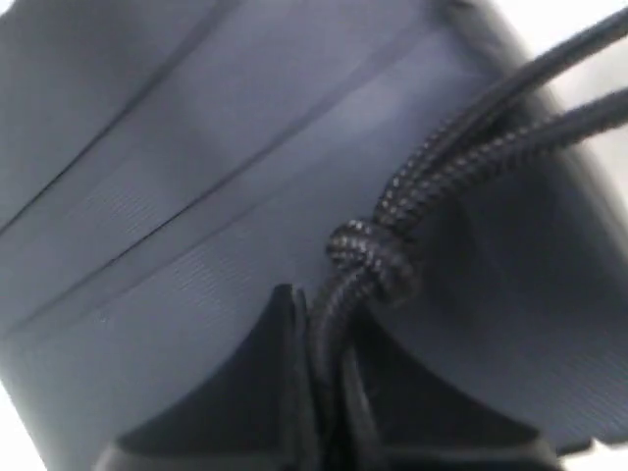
further back: the point at 232,176 or the point at 494,297 ... point at 232,176
further back: the point at 258,395 or the point at 513,17 ... point at 513,17
further back: the point at 577,392 or the point at 173,229 ... point at 173,229
measured distance the point at 513,17 to the point at 577,392 (centimetres) ... 11.3
the point at 340,188 z distance from camera (centimetres) ... 14.1
the point at 173,229 → the point at 494,297 length (centimetres) ... 10.8
